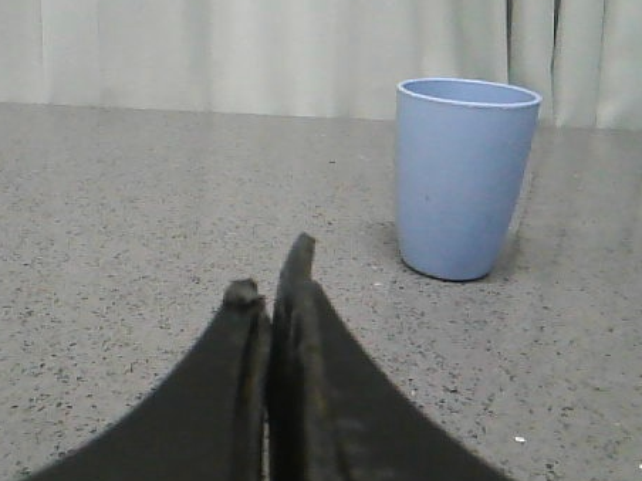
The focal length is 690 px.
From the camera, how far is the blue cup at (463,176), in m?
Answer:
About 0.374 metres
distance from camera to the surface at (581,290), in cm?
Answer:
About 41.4 centimetres
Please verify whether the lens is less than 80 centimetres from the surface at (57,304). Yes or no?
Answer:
Yes
